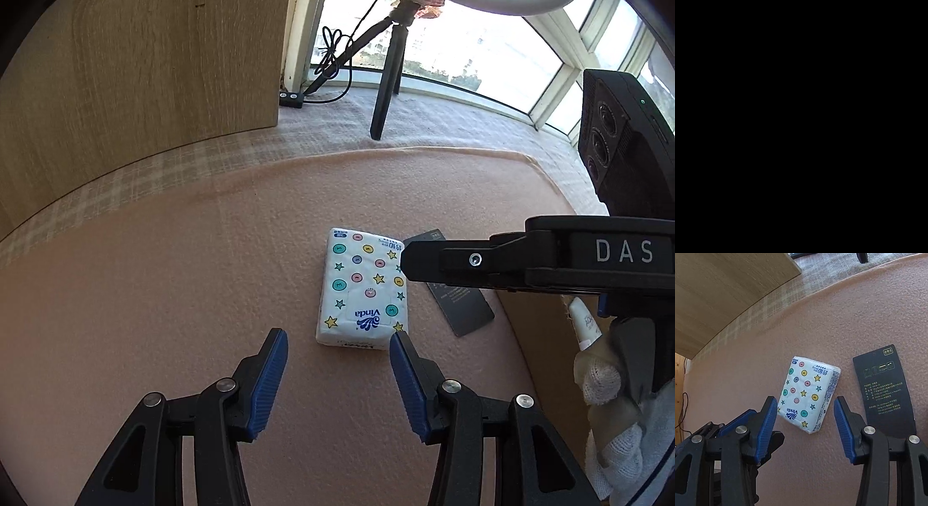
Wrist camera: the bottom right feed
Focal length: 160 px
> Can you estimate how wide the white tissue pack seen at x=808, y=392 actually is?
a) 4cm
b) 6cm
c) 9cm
b)
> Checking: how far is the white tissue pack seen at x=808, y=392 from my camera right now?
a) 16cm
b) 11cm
a)
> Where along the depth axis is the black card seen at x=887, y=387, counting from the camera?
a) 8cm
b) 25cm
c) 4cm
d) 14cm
d)
